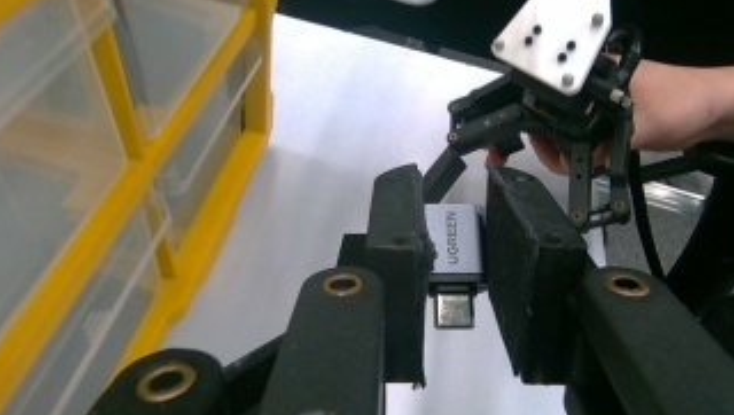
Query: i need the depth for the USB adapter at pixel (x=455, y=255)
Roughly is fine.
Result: Looks like 4 inches.
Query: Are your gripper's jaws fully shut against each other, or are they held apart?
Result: Held apart, around a small object.
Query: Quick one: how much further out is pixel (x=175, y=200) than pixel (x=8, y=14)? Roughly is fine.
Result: Close to 6 inches.
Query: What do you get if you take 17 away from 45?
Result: Taking 17 away from 45 leaves 28.
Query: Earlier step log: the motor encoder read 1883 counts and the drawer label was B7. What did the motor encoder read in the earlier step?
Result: The motor encoder read 1883 counts.
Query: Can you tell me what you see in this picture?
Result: My black gripper is holding a small grey UGREEN adapter over a white surface, with yellow-framed clear drawers on the left and another black gripper near a person's hand in the background.
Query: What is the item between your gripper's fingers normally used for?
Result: It is normally used to connect devices or cables that have different types of ports.
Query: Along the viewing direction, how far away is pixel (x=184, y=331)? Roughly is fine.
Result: That's 11 inches.
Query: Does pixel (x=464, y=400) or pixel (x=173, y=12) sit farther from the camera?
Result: Farther: pixel (x=464, y=400)
